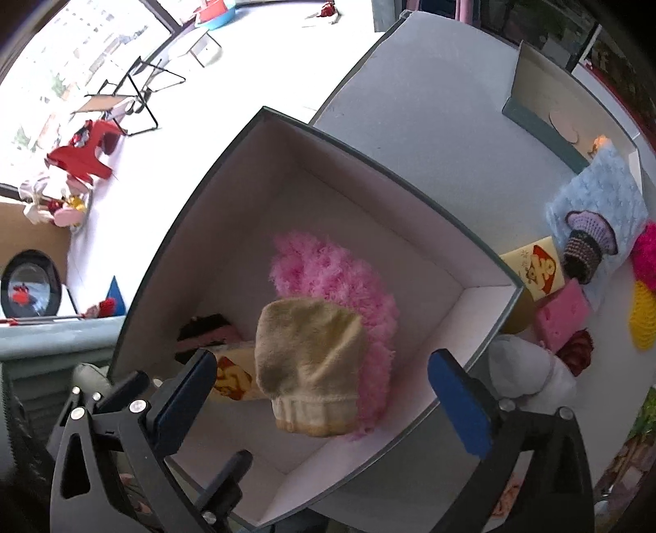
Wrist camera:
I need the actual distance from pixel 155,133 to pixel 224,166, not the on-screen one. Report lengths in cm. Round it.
139
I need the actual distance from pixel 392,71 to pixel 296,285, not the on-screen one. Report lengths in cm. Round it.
28
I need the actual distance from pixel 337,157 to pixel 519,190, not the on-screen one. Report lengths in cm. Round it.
19
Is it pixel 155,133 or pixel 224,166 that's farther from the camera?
pixel 155,133
